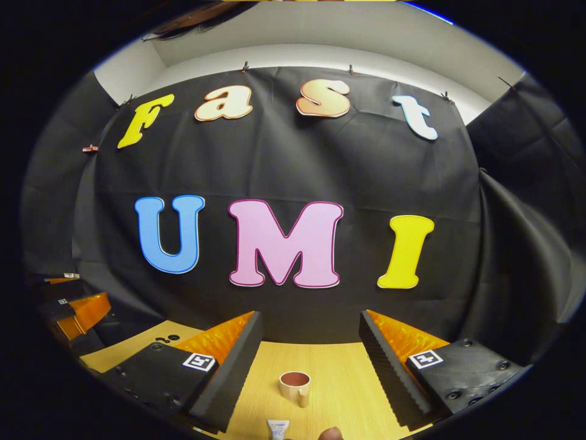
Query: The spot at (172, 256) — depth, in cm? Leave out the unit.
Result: 59.3
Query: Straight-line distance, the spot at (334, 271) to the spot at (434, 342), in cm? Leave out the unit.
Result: 55.3
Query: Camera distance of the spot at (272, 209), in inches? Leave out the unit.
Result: 23.7
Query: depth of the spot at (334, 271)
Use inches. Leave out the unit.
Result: 23.7
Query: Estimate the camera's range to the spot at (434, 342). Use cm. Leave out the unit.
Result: 6.4
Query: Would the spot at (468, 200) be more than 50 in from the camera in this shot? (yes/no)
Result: No
